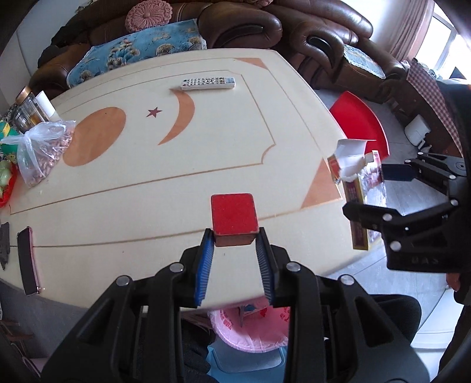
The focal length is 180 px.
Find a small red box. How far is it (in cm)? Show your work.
Location: (233, 218)
Edges: (233, 193), (237, 245)
Size in pixels = sqrt((237 - 233)^2 + (245 - 193)^2) = 52 px
Real size ≈ 3.6 cm
Depth = focal length * real size / size in pixels = 180 * 3.6 / 52 = 12.5 cm
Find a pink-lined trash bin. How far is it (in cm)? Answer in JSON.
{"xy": [250, 324], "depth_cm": 51.3}
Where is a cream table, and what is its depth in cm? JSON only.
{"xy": [147, 183], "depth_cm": 29.6}
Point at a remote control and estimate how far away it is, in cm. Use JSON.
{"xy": [208, 82], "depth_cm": 40.4}
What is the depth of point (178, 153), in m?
0.326
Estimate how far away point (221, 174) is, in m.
0.315
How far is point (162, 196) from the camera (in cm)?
28.8
